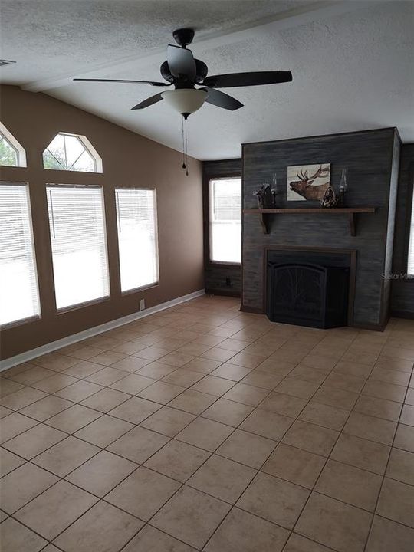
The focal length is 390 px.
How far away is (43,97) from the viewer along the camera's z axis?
3945mm

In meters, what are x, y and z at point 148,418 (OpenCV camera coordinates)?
(-0.44, 1.08, 2.93)

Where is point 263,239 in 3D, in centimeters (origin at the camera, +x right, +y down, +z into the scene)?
(79, -51, 543)

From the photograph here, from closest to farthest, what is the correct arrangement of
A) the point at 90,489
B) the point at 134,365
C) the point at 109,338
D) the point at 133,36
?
the point at 90,489 → the point at 133,36 → the point at 134,365 → the point at 109,338

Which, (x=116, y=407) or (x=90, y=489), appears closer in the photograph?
(x=90, y=489)

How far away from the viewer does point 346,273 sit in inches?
189

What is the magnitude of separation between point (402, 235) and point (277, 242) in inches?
65.4

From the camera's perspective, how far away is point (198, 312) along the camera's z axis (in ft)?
18.9

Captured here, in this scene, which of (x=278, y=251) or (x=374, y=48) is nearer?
(x=374, y=48)

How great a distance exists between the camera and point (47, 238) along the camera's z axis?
4109 millimetres

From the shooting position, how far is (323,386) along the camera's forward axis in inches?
133

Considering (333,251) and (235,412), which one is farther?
(333,251)

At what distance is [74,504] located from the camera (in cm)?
210

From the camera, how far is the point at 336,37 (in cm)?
262

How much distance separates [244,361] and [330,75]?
2711mm

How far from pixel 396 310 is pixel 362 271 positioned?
3.61 ft

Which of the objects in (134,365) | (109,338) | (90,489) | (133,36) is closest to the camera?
(90,489)

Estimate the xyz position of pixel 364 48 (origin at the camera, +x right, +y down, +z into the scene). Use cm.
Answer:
(111, -160, 272)

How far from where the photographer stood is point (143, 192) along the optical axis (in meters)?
5.39

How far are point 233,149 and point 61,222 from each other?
2.73 meters

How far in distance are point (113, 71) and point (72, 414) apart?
2.82 m

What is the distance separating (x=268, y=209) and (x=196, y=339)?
6.35 feet

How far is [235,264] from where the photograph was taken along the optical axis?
257 inches
